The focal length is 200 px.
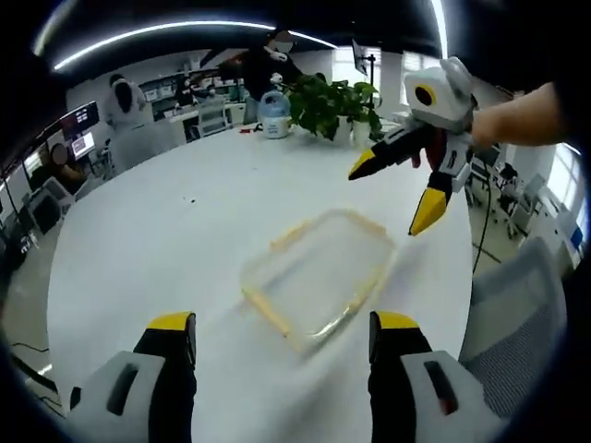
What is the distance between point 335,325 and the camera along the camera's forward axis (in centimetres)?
20.9

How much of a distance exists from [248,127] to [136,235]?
35.99 inches

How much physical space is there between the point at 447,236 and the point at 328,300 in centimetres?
31.3

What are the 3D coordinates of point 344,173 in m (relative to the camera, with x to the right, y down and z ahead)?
(0.152, -0.137, 0.520)

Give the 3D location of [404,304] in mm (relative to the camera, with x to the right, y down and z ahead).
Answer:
(159, 113, 222)

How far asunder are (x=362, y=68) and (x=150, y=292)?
2.563 meters

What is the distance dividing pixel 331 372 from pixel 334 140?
744 millimetres

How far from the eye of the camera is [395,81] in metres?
3.759

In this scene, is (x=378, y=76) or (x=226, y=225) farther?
(x=378, y=76)

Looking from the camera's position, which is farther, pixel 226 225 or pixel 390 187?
pixel 390 187

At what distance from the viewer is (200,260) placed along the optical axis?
0.941ft

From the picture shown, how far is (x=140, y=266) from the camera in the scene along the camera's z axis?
268 millimetres

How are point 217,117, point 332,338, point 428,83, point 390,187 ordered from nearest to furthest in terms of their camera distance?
point 428,83 < point 332,338 < point 390,187 < point 217,117

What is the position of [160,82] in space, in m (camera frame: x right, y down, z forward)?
(-3.510, -3.794, 3.333)

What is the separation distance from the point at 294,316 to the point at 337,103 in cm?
67.3

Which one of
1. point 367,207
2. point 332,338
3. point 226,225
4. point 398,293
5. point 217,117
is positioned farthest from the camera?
point 217,117

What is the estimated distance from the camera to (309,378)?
0.158 m

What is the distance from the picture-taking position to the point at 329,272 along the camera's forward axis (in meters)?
0.272

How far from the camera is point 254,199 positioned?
42.0 centimetres

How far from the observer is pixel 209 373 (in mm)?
156

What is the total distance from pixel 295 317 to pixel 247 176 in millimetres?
396

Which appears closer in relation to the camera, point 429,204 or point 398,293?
point 429,204

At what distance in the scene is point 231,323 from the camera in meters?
0.210
